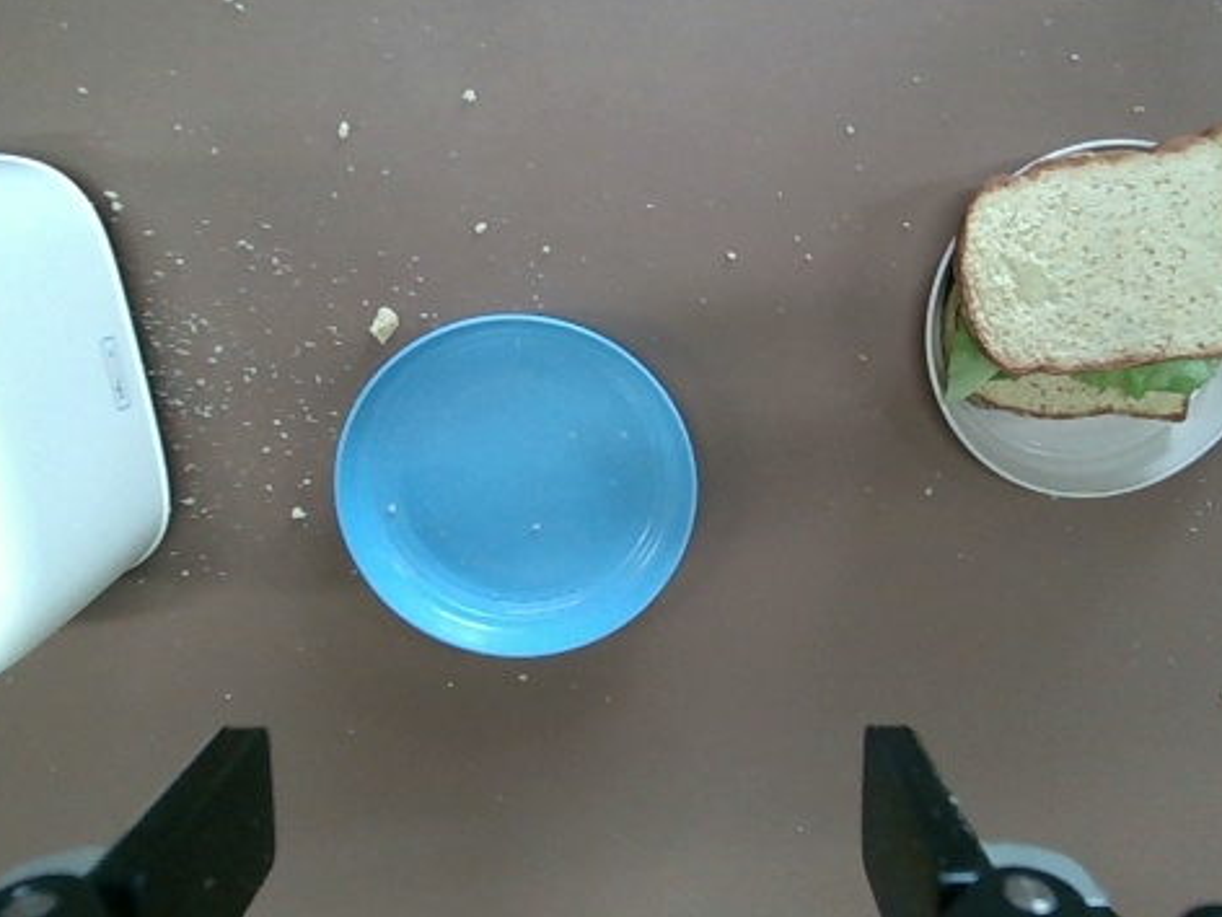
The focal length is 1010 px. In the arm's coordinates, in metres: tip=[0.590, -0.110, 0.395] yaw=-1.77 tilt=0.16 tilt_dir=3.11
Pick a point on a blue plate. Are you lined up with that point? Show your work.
Blue plate: pixel (513, 485)
Spot straight below the gripper: (595, 305)
Error right in the image ≈ -0.048 m
Error up in the image ≈ -0.100 m
Image right, in the arm's axes = (cos(yaw), sin(yaw)) = (cos(-1.77), sin(-1.77)) = (-0.198, -0.980)
Image up, in the arm's axes = (-sin(yaw), cos(yaw)) = (0.980, -0.198)
Move = error right × image right + error up × image up = -0.048 × (-0.198, -0.980) + (-0.100) × (0.980, -0.198) = (-0.088, 0.067) m
Goal = tip + move = (0.590, -0.110) + (-0.088, 0.067) = (0.502, -0.043) m
Length of the move = √((-0.088)² + 0.067²) = 0.111 m
Lined up (within 0.02 m)? 0.111 ≥ 0.02, so no
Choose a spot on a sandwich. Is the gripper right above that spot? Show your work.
Sandwich: pixel (1101, 299)
Spot straight below the gripper: (595, 305)
Error right in the image ≈ 0.255 m
Error up in the image ≈ 0.008 m
Image right, in the arm's axes = (cos(yaw), sin(yaw)) = (cos(-1.77), sin(-1.77)) = (-0.198, -0.980)
Image up, in the arm's axes = (-sin(yaw), cos(yaw)) = (0.980, -0.198)
Move = error right × image right + error up × image up = 0.255 × (-0.198, -0.980) + 0.008 × (0.980, -0.198) = (-0.043, -0.251) m
Goal = tip + move = (0.590, -0.110) + (-0.043, -0.251) = (0.547, -0.361) m
Length of the move = √((-0.043)² + (-0.251)²) = 0.255 m
Lined up (within 0.02 m)? 0.255 ≥ 0.02, so no
